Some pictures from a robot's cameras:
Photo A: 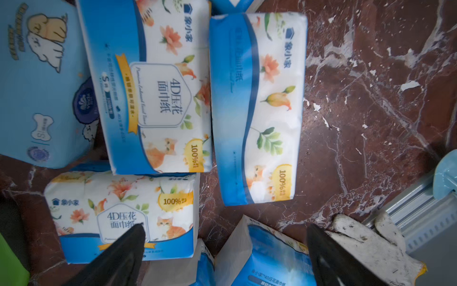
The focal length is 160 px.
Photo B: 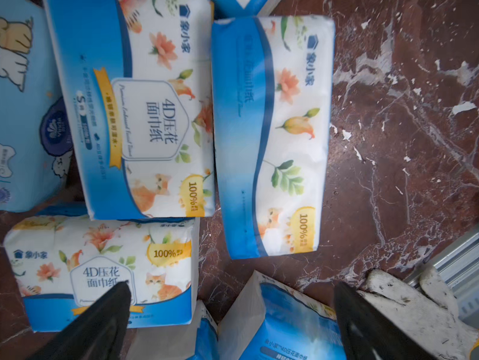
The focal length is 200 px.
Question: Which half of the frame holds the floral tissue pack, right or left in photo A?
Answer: Left.

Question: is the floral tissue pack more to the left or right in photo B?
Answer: Left.

